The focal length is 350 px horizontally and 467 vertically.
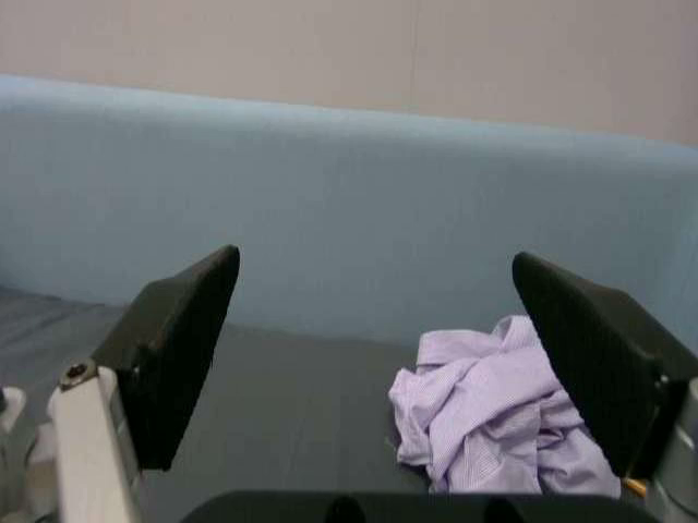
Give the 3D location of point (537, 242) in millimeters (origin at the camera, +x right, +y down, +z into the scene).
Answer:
(393, -35, 722)

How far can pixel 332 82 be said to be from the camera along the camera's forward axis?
29.33 inches

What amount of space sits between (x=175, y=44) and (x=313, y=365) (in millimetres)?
599

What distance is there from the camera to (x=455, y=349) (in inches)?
22.66

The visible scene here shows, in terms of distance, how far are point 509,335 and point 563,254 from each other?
0.282 meters

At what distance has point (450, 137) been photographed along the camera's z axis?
694 millimetres

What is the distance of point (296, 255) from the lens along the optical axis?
78.7 centimetres

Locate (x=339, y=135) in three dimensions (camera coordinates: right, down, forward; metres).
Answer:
(-0.013, -0.197, 0.717)

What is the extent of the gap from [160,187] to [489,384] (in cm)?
71.2

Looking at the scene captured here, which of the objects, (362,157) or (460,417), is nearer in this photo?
(460,417)

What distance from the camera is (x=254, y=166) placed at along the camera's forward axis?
0.743 metres

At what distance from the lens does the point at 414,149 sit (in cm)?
70.6

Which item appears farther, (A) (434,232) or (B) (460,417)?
(A) (434,232)

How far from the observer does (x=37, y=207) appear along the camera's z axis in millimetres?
810

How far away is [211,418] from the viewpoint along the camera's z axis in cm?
53.3

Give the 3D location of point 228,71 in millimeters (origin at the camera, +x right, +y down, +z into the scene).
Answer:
(-256, -317, 764)

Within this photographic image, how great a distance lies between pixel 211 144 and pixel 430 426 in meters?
0.592

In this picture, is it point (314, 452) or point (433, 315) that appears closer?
point (314, 452)

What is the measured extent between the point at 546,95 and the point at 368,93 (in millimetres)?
366

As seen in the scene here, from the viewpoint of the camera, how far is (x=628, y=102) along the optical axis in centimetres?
70.8

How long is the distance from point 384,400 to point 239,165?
1.521 ft
